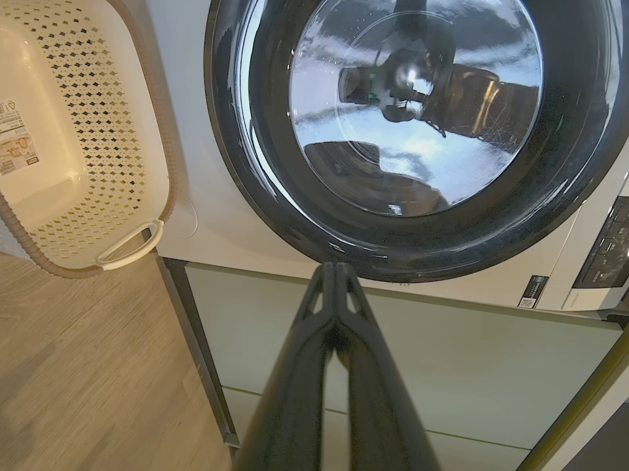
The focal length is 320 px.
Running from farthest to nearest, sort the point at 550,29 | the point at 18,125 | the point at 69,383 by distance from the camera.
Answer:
the point at 69,383, the point at 18,125, the point at 550,29

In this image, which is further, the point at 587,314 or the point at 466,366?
the point at 466,366

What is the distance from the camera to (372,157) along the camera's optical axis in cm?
43.0

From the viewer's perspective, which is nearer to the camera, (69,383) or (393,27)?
(393,27)

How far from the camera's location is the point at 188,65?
42.8 cm

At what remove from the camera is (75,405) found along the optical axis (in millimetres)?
539

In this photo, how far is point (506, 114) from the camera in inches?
14.26

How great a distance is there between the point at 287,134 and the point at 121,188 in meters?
0.268

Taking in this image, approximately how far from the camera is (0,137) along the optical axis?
1.259 ft

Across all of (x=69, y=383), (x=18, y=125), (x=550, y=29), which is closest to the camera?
(x=550, y=29)

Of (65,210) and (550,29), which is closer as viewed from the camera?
(550,29)

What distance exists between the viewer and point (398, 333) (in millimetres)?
579

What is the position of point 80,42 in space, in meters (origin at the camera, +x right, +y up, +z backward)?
(-0.293, 0.242, -0.398)

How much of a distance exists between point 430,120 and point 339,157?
0.420ft

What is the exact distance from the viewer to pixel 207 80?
399 millimetres

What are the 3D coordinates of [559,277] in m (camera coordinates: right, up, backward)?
(0.352, -0.062, -0.433)

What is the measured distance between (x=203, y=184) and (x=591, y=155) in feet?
1.722

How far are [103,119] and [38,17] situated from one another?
0.132 m

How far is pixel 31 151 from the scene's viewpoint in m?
0.423

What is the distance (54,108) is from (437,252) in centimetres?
56.3

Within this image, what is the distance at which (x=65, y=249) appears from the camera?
39.9 cm

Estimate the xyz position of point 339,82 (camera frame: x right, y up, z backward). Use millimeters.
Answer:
(31, 194, -397)

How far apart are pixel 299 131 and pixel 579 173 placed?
1.128 ft
